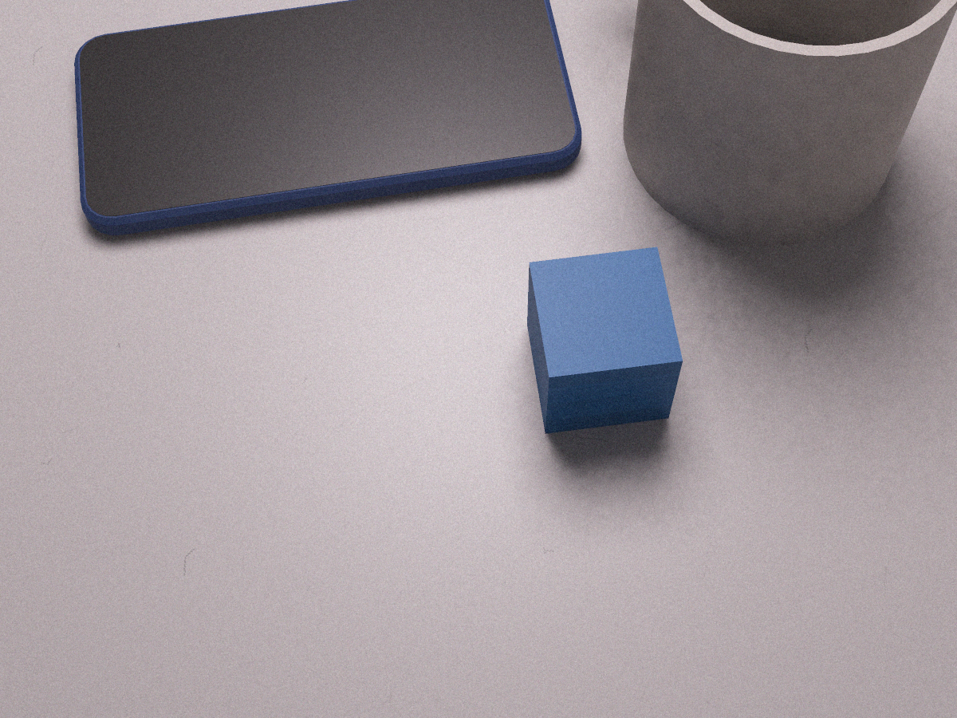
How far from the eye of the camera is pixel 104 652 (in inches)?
13.37

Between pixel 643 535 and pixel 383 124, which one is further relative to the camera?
pixel 383 124

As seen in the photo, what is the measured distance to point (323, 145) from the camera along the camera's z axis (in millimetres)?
398

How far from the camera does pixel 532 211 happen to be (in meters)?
0.396

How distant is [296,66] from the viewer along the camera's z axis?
1.348 ft

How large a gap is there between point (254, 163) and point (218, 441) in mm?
82

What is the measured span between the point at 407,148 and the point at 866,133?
0.125 metres

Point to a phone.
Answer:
(317, 108)

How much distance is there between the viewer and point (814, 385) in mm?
370

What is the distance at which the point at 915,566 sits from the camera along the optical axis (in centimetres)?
34.7

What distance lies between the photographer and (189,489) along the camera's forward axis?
35.9cm

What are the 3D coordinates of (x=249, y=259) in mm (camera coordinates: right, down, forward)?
(-63, -27, 390)

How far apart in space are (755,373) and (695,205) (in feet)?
0.162

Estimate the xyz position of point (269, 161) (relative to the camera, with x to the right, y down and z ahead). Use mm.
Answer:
(-59, -55, 395)

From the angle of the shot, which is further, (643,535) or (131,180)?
(131,180)

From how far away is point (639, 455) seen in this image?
0.361 meters

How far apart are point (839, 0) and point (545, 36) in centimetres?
8.4

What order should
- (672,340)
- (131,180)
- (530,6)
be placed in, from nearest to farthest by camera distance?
(672,340)
(131,180)
(530,6)
